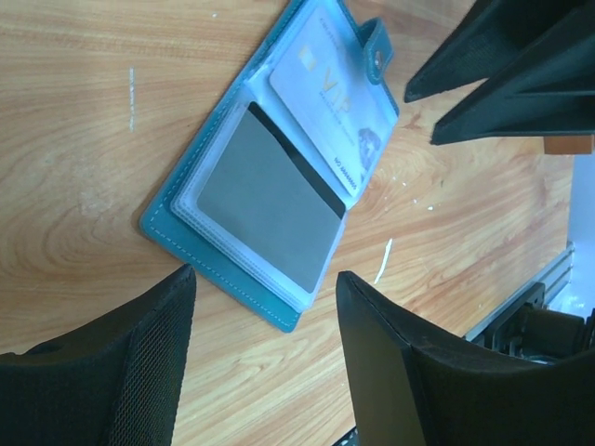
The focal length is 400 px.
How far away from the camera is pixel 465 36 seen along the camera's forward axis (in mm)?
201

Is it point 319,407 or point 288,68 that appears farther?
point 319,407

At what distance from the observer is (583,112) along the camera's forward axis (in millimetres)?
205

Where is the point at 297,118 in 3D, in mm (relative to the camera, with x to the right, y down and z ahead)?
(-1, -48, 186)

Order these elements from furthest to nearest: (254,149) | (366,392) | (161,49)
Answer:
(254,149)
(161,49)
(366,392)

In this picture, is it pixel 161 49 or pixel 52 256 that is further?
pixel 161 49

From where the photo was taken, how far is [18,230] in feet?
0.394

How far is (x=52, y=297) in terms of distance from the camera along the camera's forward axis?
0.424 ft

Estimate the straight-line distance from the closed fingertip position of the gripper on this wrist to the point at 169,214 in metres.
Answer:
0.045

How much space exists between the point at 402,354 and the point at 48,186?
118mm

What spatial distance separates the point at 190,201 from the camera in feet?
0.491

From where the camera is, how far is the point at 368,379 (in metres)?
0.105

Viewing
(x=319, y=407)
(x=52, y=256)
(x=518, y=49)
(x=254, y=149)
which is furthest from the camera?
(x=319, y=407)

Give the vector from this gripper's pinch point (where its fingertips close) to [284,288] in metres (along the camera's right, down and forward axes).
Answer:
(0.005, 0.012, 0.045)

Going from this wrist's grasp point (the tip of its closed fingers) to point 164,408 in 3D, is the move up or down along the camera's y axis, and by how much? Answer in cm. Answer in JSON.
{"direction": "down", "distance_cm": 2.8}

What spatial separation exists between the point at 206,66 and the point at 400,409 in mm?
143

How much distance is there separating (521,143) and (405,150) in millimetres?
252

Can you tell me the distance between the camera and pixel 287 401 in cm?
22.3

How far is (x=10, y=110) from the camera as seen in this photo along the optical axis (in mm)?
115

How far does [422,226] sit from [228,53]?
0.672 feet

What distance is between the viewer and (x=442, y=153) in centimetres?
32.7

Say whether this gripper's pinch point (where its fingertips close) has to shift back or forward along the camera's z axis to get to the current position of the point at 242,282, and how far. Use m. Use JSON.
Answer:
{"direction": "forward", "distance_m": 0.031}

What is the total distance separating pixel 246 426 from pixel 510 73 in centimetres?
20.8

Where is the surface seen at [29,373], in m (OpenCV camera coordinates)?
(-0.031, 0.017, 0.044)

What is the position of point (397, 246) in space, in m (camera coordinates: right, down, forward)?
(0.070, 0.017, 0.291)

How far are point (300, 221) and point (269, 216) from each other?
0.069 feet

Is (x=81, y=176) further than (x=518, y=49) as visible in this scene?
No
